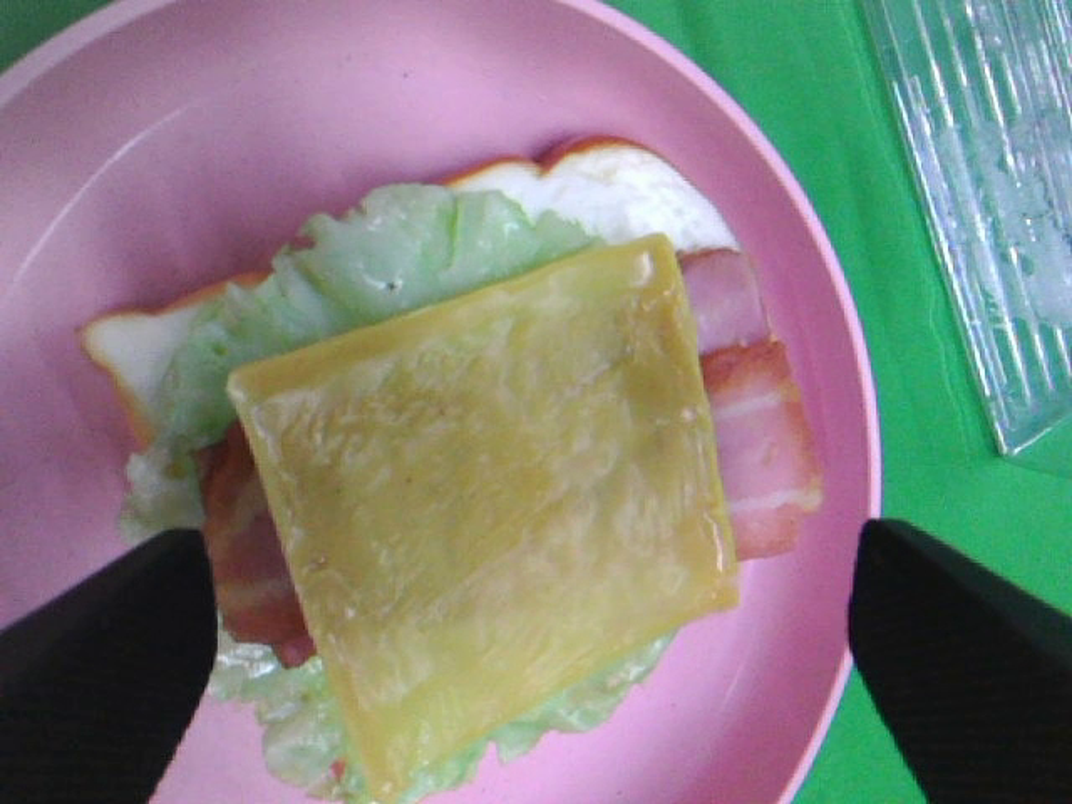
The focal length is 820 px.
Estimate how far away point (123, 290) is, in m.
0.15
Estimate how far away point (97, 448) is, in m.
0.15
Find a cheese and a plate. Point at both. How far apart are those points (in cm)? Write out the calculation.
Cheese: pixel (489, 469), depth: about 14.9 cm
Plate: pixel (176, 133), depth: about 15.2 cm
Difference across the image: about 8.4 cm
Depth difference = 15.2 - 14.9 = 0.3 cm
Total distance = sqrt(difference across the image^2 + depth difference^2) = sqrt(8.4^2 + 0.3^2) = 8.4 cm
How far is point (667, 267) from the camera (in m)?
0.16
